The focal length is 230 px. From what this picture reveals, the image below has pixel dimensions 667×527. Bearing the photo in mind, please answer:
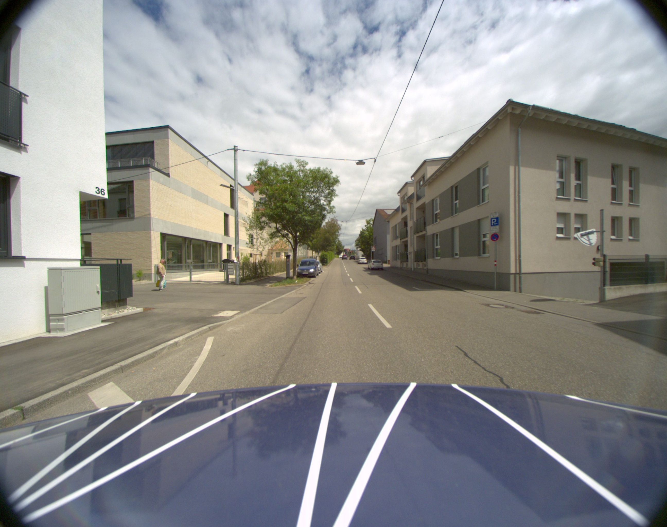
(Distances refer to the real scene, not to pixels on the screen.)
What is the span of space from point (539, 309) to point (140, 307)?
46.3 ft

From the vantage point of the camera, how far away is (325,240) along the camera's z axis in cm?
4709

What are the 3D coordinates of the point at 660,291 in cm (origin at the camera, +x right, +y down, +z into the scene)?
(1216, 94, 873)

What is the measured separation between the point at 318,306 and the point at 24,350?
6.71 metres

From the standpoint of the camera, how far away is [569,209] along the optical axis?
468 inches

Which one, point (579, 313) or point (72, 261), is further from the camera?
point (579, 313)

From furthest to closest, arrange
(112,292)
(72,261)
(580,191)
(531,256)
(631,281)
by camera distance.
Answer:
(580,191) → (531,256) → (631,281) → (112,292) → (72,261)

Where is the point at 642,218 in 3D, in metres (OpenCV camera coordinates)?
(18.03, -2.81, 13.72)

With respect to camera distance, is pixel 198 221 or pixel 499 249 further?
pixel 198 221

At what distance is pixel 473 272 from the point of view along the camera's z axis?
45.7ft

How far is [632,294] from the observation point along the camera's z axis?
8203 mm

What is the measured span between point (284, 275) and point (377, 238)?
41066 mm

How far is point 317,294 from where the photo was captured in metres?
11.9

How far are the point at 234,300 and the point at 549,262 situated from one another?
15.0 meters

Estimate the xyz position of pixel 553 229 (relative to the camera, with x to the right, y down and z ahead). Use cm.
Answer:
(1083, -179, 1158)

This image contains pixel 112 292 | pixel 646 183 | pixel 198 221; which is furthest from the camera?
pixel 198 221

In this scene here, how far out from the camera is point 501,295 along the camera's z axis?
10630 mm

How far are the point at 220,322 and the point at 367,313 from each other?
4.36 meters

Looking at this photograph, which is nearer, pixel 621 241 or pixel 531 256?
pixel 531 256

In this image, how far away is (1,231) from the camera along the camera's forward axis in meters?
4.42

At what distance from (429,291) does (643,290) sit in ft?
23.9

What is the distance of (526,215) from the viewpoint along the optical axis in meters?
11.0

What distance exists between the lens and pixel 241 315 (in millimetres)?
7474
